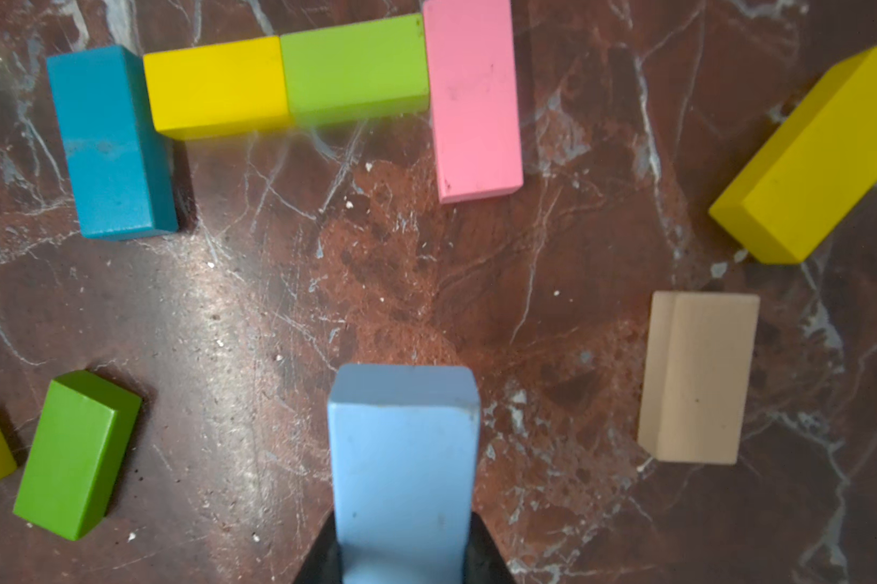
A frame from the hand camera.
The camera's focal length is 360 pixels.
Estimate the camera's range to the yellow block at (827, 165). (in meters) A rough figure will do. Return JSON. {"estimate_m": 0.12}
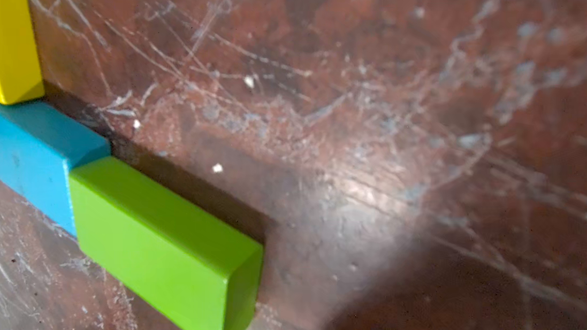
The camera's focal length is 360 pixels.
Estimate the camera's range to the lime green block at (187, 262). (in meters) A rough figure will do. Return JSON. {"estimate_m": 0.09}
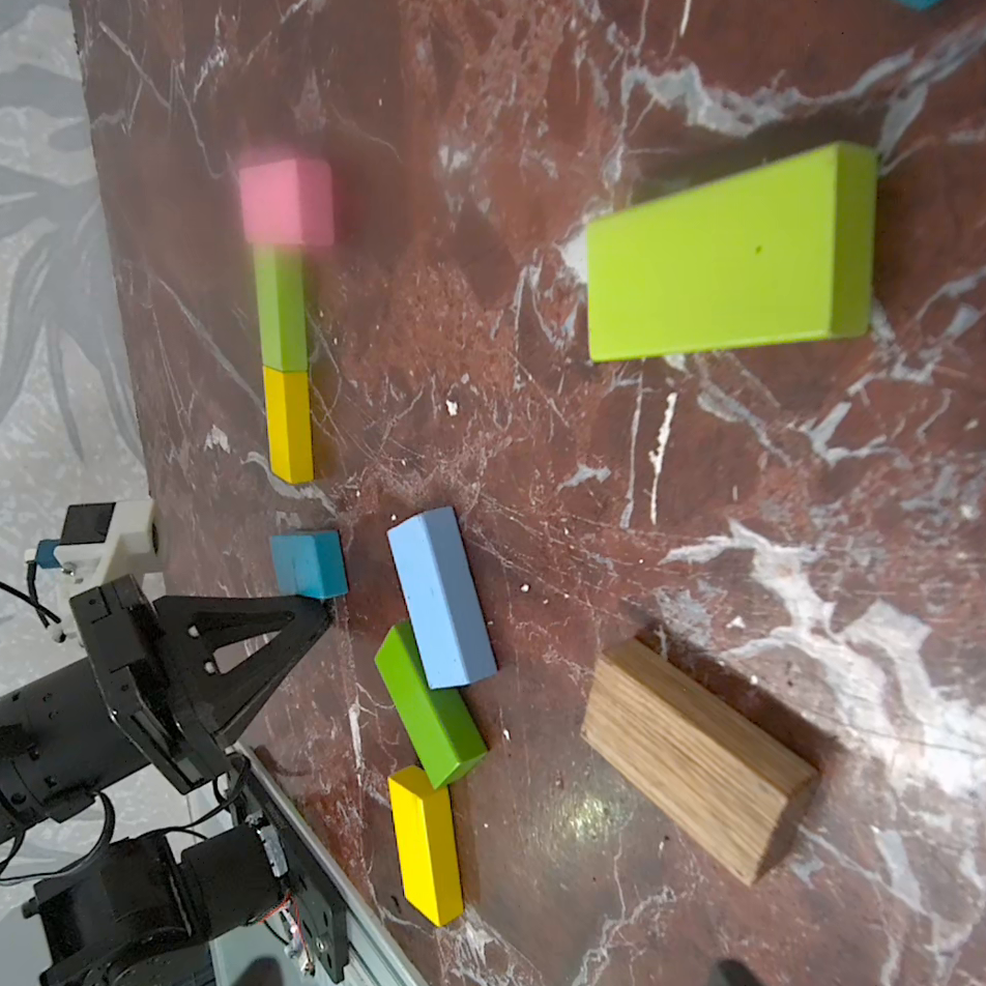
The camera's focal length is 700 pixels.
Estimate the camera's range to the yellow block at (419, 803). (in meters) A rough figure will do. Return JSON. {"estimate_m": 0.30}
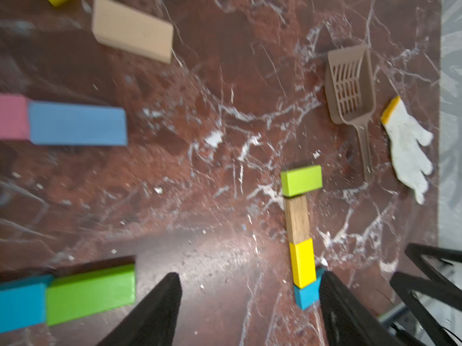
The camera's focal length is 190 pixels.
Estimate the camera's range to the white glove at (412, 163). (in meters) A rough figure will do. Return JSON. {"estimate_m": 0.40}
